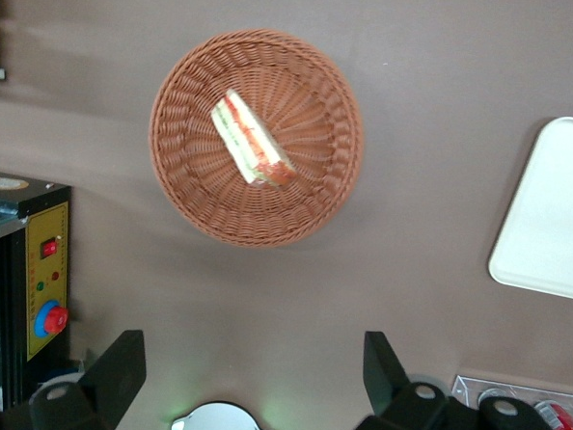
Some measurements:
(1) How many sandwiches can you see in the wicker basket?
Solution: There is one sandwich in the basket.
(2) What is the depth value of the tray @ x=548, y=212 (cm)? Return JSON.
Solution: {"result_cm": 56.9}
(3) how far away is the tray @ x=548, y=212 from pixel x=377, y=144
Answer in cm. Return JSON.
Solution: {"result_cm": 28.4}
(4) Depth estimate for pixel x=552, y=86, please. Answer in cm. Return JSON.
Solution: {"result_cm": 52.4}
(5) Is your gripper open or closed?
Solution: Open.
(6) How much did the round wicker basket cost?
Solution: Can't tell from the photo.
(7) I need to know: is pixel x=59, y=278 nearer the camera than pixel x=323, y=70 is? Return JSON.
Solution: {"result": false}
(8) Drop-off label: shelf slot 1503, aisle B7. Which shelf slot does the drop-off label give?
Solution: The label gives shelf slot 1503.
